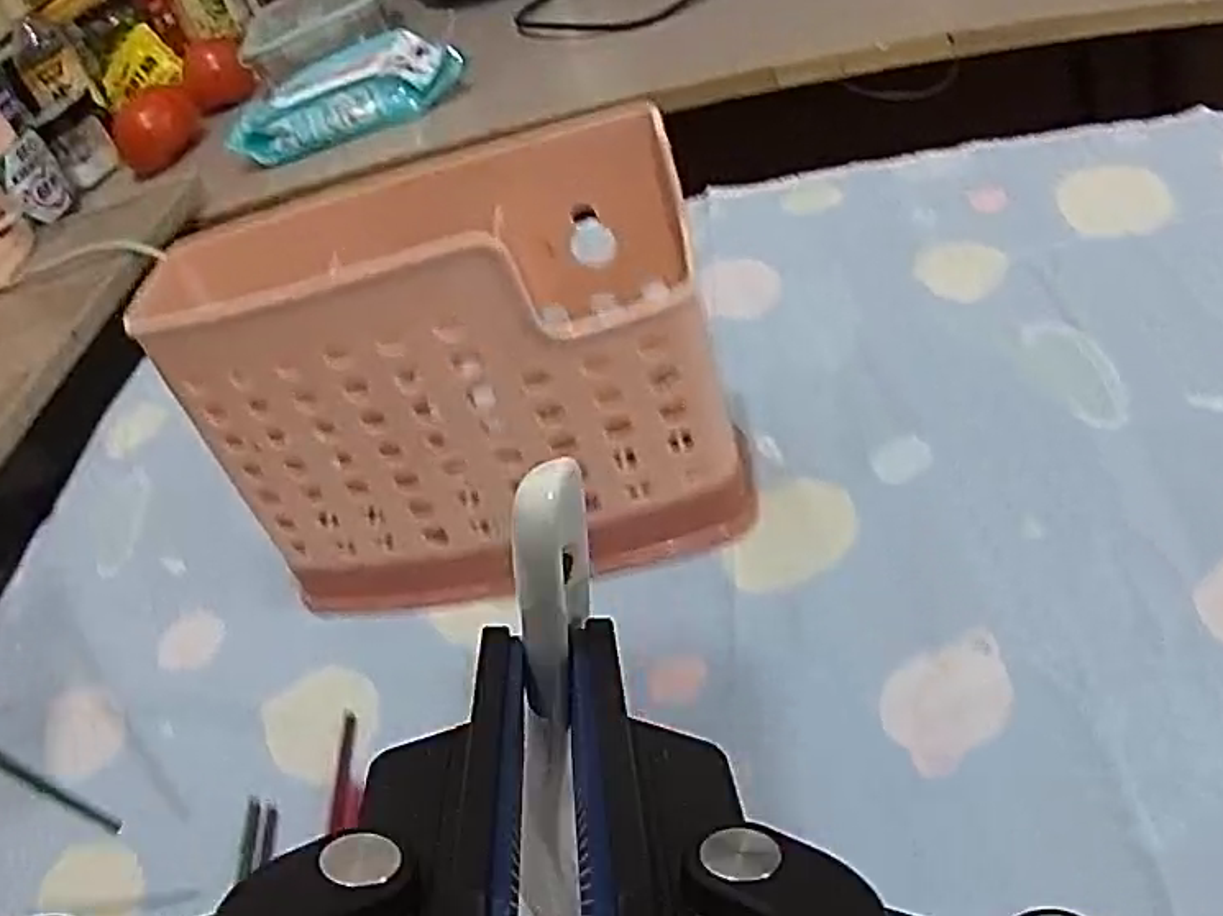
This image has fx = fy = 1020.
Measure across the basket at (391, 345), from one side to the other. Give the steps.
Physical size ~ 15.8 cm
Edge pixels: (382, 174), (487, 595)
Apparent size = sqrt((487 - 382)**2 + (595 - 174)**2) = 434 px
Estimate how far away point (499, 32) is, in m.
0.825
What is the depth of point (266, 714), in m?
0.364
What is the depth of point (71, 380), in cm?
61.6
